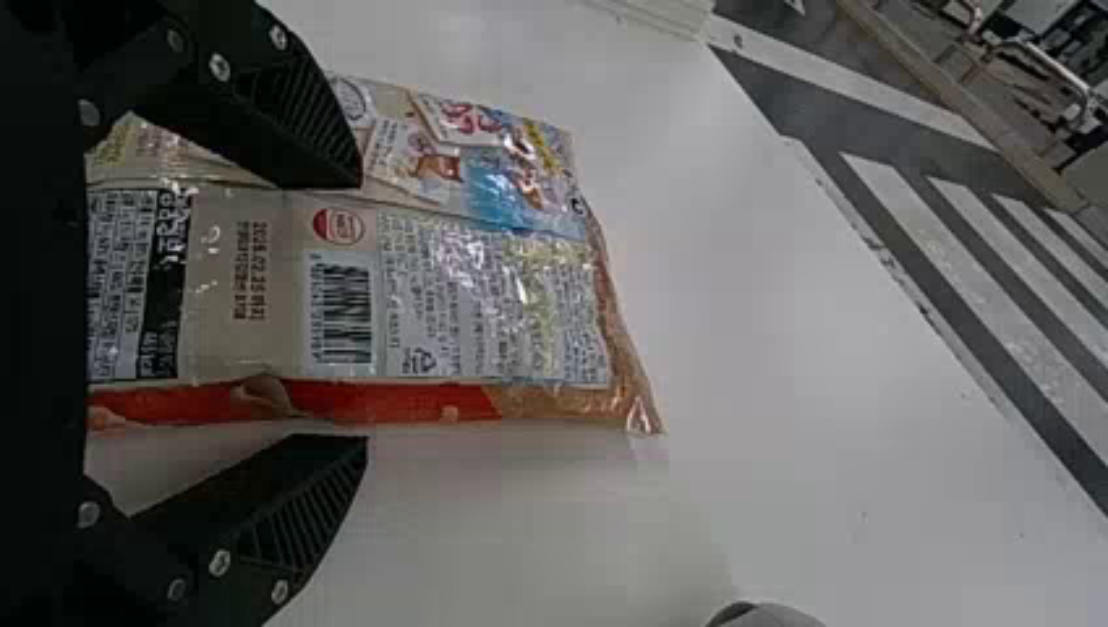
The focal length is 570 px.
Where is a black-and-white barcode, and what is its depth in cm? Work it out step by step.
Position in the image: (341, 312)
Edges: (309, 314), (372, 314)
Span in pixels = 372 - 309 = 63 px
Actual span ≈ 1.8 cm
Distance from the camera = focal length × actual span / span in pixels = 570 × 1.8 / 63 = 16.3 cm
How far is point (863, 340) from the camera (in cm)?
38.6
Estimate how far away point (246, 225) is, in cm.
16.7
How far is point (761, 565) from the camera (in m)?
0.235
